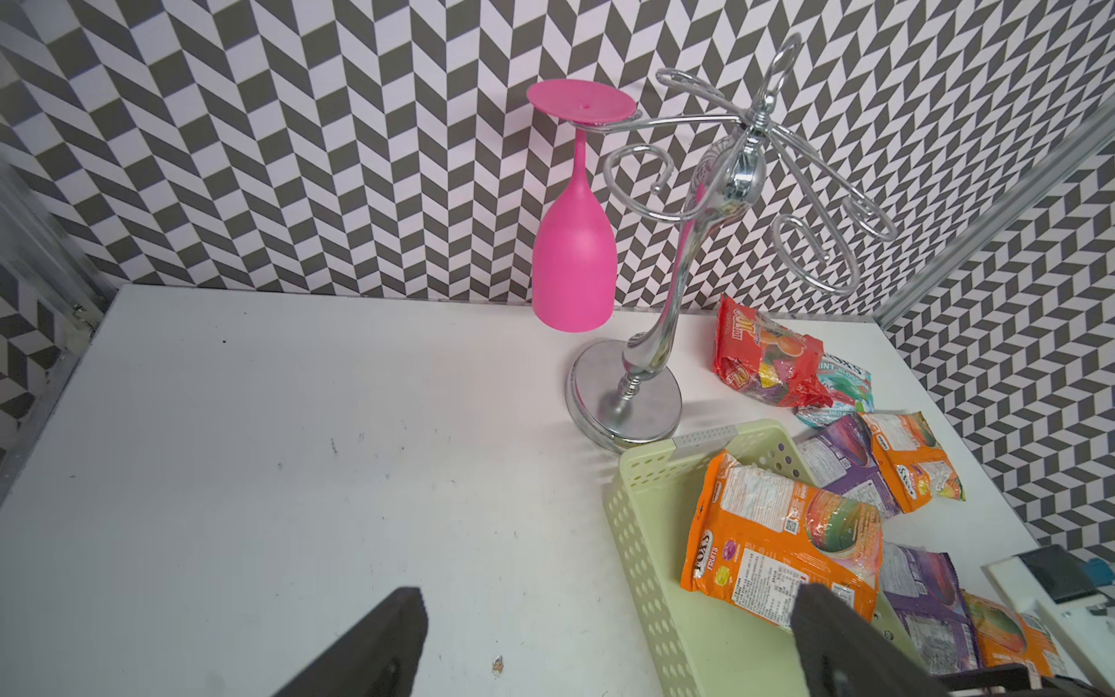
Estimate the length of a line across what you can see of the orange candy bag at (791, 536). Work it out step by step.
Physical size ≈ 12.8 cm
Edge pixels: (762, 617), (810, 486)
Size in the image = sqrt((810 - 762)^2 + (617 - 486)^2) = 140 px
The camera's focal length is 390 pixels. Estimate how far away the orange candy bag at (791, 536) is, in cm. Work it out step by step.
Depth = focal length * physical size / size in the image = 390 * 12.8 / 140 = 35.7 cm
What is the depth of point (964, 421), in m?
0.71
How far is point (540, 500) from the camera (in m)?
0.40
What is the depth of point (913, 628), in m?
0.42
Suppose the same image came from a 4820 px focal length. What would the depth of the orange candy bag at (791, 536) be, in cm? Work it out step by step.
Depth = focal length * physical size / size in the image = 4820 * 12.8 / 140 = 440.7 cm
